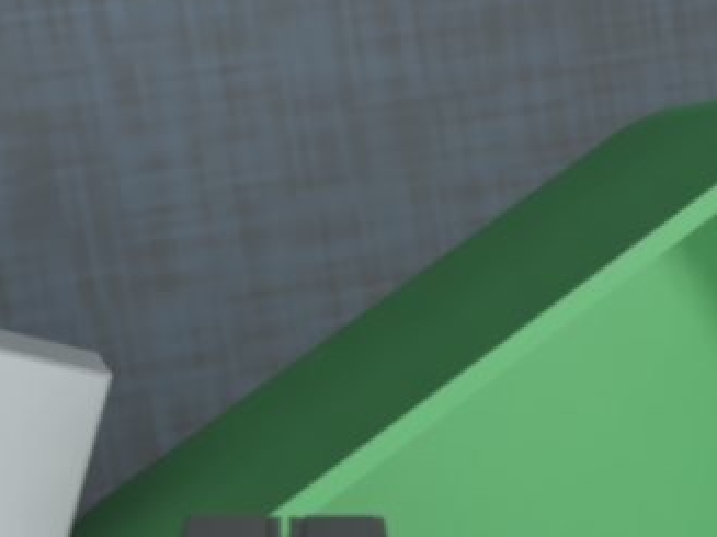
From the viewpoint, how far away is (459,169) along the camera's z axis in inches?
9.06

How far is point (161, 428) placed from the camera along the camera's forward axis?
21.3 centimetres

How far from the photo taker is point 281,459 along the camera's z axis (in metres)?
0.17

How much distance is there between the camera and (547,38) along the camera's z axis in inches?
9.27

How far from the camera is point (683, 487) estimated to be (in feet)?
0.81

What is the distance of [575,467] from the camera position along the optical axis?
0.24 m

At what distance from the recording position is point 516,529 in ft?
0.77

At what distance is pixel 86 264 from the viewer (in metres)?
0.21

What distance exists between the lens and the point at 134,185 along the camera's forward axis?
210 mm

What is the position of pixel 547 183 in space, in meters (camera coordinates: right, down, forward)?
(0.040, -0.018, 0.235)

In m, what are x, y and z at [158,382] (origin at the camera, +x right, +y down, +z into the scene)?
(-0.040, 0.023, 0.212)
